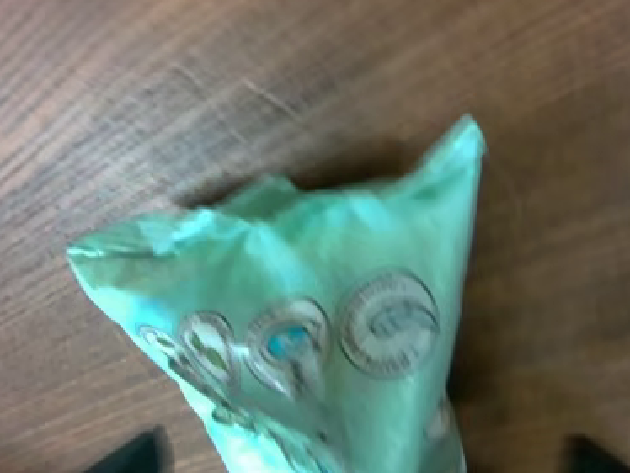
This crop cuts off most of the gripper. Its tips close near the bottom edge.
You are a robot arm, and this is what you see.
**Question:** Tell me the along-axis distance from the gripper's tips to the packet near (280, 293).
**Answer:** 1.2 centimetres

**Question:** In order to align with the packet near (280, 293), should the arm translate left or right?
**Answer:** left

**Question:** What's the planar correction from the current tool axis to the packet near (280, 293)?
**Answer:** left 1.4 centimetres, up 2.6 centimetres

